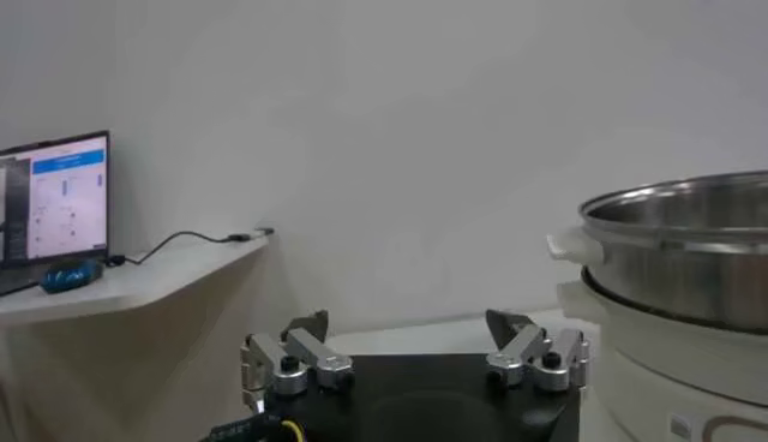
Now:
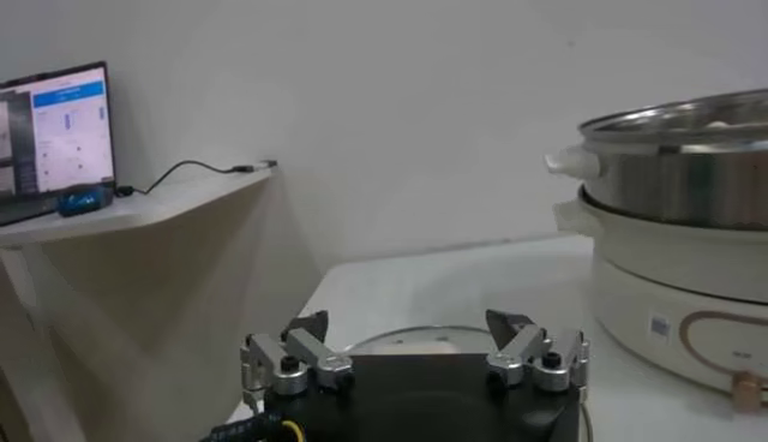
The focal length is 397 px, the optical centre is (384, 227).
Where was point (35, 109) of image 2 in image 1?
[33, 176]
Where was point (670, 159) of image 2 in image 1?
[673, 254]
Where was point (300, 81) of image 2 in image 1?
[299, 151]
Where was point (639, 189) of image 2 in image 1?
[645, 281]
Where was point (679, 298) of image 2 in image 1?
[701, 400]
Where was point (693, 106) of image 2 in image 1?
[689, 185]
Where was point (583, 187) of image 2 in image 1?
[586, 269]
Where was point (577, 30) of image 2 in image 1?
[568, 107]
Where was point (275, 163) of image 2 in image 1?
[272, 231]
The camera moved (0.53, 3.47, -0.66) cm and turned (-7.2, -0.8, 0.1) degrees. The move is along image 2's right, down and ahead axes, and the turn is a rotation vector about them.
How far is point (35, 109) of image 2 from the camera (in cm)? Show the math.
In image 1: (33, 176)
Lens distortion: small
Without the rotation = (33, 176) rotated by (7.2, 0.8, -0.1) degrees = (34, 126)
Disparity in y = 126 − 109 = 17 px
Pixels from centre = 126 − 227 = -101 px
Depth = (focal length × move down − pixels from centre × move ahead) ÷ disparity = (397 × 3.47 − (-101) × (-0.66)) ÷ 17 = (1377.59 − 66.66) ÷ 17 = 1310.93 ÷ 17 = 77.1 cm
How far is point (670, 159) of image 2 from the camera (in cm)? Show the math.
In image 1: (673, 254)
Lens distortion: small
Without the rotation = (673, 254) rotated by (7.2, 0.8, -0.1) degrees = (681, 204)
Disparity in y = 204 − 159 = 45 px
Pixels from centre = 204 − 227 = -23 px
Depth = (focal length × move down − pixels from centre × move ahead) ÷ disparity = (397 × 3.47 − (-23) × (-0.66)) ÷ 45 = (1377.59 − 15.18) ÷ 45 = 1362.41 ÷ 45 = 30.3 cm
